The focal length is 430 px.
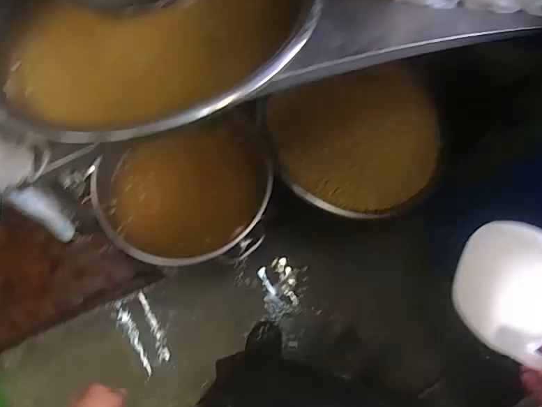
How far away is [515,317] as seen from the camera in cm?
47.6

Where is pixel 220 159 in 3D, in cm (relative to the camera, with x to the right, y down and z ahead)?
(-13.6, -12.3, 117.3)

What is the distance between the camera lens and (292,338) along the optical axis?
4.510 ft

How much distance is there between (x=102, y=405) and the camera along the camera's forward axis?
554mm

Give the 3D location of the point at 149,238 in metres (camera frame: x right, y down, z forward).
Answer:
(-0.309, 0.084, 1.068)

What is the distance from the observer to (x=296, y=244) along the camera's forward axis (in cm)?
143.6

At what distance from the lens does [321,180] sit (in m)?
1.161

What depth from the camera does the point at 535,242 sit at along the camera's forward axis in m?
0.478

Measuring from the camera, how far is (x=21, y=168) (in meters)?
0.548

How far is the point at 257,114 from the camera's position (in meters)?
1.192

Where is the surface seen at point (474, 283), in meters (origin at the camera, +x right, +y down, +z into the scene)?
(0.286, 0.104, 0.548)

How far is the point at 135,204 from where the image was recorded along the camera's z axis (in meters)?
1.085
